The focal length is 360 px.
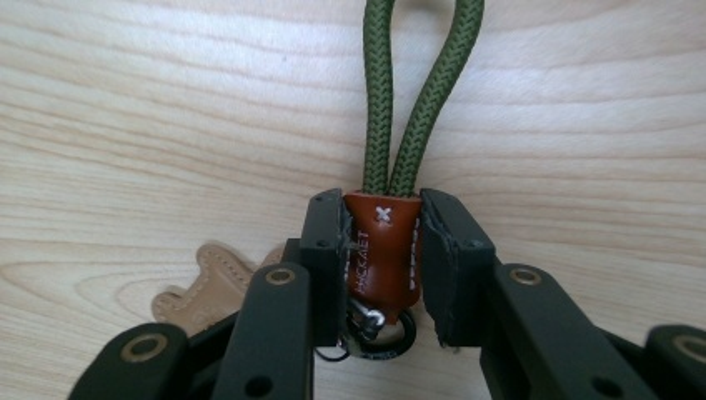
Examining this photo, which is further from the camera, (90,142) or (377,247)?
(90,142)

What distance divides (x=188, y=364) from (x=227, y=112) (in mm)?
81

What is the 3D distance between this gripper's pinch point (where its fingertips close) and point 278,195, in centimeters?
3.4

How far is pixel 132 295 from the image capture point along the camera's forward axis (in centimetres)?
12.8

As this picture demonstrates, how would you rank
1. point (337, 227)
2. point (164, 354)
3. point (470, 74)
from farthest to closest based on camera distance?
point (470, 74)
point (337, 227)
point (164, 354)

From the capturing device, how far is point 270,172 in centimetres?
11.8

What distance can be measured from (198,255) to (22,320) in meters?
0.074

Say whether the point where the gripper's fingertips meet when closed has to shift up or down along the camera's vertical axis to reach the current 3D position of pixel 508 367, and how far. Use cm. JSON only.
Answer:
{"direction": "down", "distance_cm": 2.5}

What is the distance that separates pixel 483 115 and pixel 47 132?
145 mm

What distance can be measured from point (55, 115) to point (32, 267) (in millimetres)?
56

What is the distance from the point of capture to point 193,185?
121 millimetres

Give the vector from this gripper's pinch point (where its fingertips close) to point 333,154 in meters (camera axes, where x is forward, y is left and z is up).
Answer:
(0.003, 0.015, 0.021)

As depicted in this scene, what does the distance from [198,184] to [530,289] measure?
0.102 m

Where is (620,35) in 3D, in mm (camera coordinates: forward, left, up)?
(104, -78, 47)

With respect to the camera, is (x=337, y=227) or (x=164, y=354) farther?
(x=337, y=227)

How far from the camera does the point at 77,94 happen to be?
12.1 centimetres

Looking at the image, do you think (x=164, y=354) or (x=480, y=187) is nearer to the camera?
(x=164, y=354)

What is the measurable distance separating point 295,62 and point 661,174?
116 millimetres

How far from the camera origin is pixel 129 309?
0.422 ft

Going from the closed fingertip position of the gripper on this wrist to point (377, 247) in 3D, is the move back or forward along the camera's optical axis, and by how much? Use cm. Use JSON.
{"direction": "back", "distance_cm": 2.4}

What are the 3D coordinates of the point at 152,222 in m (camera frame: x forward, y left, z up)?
(0.124, 0.069, -0.008)

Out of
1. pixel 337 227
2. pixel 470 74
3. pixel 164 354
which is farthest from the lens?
pixel 470 74

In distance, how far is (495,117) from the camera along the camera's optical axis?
110mm

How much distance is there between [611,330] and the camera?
0.114m

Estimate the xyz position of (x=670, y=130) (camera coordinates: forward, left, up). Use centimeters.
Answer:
(10.6, -9.4, 2.0)

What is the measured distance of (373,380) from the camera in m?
0.123

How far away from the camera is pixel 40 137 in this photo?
0.406 ft
